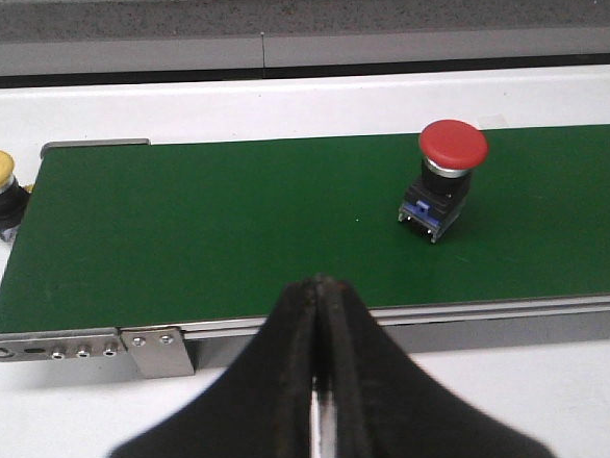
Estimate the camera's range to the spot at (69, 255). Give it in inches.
12.8
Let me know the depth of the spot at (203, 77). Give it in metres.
0.534
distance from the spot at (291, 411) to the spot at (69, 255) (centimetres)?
29.5
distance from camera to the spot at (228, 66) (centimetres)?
52.8
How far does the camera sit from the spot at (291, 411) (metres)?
0.067
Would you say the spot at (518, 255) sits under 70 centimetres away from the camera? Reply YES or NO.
YES
